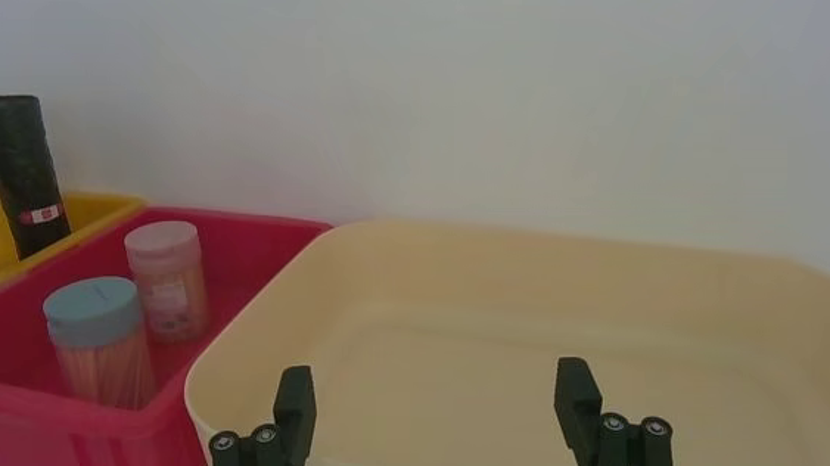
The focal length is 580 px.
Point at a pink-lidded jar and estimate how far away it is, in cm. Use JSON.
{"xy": [162, 249], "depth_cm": 39.7}
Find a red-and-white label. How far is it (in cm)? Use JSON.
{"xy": [44, 214], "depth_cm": 47.1}
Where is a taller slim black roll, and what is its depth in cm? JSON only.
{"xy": [2, 126], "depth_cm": 42.9}
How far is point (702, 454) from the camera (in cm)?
32.6
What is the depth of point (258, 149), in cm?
47.2
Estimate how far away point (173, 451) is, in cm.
28.0
